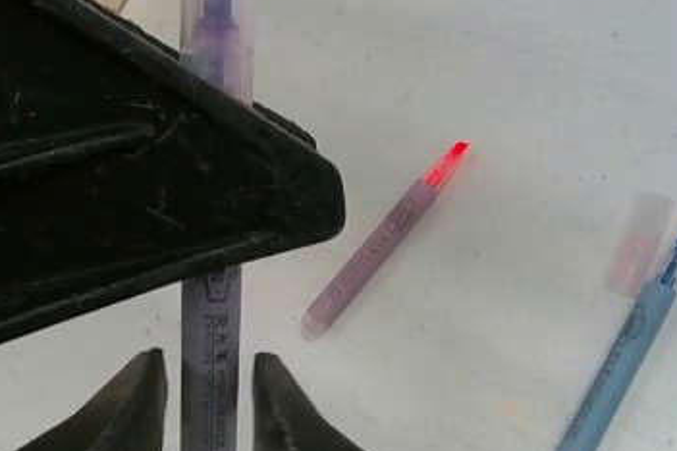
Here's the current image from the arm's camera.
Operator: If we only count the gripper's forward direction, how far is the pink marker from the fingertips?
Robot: 148 millimeters
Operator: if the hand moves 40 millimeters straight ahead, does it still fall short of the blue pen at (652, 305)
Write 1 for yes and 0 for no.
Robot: 1
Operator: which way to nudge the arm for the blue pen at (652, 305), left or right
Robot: right
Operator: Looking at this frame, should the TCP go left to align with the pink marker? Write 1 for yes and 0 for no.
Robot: 0
